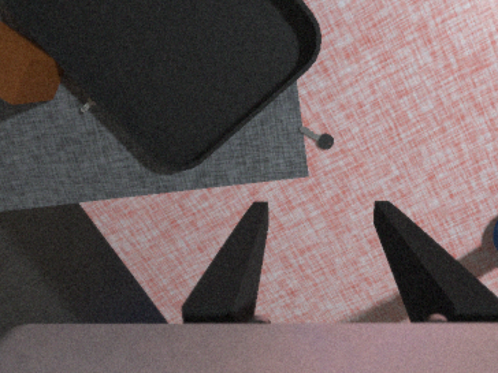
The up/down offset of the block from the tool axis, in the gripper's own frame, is 2.8 inches up.
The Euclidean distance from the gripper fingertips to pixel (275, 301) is 14.7 inches.
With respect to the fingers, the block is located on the left.
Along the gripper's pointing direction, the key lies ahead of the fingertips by 10.3 inches.
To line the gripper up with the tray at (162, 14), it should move 6.5 inches left and 4.7 inches up.
